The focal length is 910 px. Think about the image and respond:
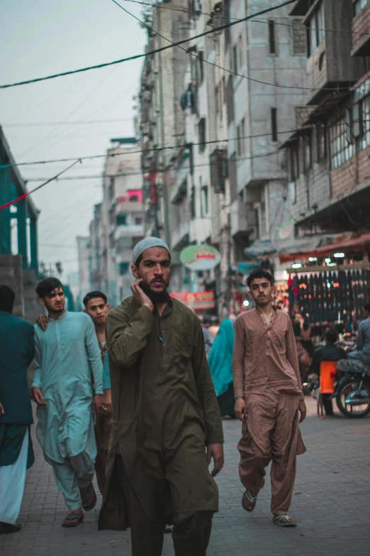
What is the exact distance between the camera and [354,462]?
32.3 feet

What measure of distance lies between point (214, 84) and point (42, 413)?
34.7m

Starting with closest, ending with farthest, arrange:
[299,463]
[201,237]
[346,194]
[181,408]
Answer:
[181,408]
[299,463]
[346,194]
[201,237]

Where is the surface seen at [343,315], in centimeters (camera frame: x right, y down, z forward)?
(279, 66, 1611)

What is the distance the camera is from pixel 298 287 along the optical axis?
1602cm

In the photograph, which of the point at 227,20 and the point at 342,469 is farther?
the point at 227,20

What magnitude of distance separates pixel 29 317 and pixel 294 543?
1855 cm

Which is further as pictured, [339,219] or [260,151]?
[260,151]

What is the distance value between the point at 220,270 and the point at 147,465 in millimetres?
38005

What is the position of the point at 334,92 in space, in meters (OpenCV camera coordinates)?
(3.44, -4.27, 21.09)

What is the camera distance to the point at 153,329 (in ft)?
14.5

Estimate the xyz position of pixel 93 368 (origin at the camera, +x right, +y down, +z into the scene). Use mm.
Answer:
(-748, 734, 7457)

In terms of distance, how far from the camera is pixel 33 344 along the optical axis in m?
7.48

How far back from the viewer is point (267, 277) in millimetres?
7438

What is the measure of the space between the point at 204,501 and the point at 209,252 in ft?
101

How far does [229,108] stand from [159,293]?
31.4 meters

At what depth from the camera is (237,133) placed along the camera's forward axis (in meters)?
33.6

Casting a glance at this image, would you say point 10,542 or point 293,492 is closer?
point 10,542

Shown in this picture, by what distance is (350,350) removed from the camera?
16188 millimetres

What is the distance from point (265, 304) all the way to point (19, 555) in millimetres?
2707

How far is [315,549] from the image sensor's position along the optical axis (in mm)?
6055

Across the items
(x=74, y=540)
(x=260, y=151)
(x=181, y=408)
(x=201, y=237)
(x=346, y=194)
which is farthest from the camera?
(x=201, y=237)

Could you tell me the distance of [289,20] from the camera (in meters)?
28.6
